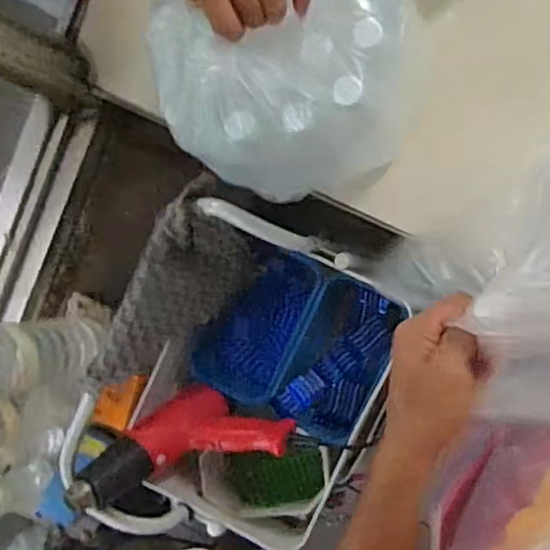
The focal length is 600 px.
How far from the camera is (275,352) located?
0.886 m

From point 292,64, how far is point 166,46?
0.366 ft

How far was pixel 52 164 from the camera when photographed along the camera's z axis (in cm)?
95.5

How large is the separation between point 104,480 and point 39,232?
0.377 m

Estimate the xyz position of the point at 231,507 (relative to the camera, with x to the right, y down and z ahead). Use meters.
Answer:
(-0.052, 0.333, 0.872)

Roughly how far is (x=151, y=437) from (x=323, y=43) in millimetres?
554

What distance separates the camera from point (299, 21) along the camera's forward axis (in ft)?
1.866

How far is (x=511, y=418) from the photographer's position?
0.420 metres

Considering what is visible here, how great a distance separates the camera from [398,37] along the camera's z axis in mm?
570

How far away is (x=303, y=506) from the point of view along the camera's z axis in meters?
0.876

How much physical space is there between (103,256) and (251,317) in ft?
0.833

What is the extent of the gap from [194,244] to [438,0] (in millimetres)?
417

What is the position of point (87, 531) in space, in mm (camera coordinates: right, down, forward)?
(-277, 407, 1011)

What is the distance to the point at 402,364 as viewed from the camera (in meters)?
0.395

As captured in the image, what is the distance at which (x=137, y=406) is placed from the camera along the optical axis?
0.905 m

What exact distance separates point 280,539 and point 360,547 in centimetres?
51.1

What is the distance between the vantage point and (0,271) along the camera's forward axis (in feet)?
3.215

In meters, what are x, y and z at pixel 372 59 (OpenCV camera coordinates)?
(0.096, -0.197, 0.563)
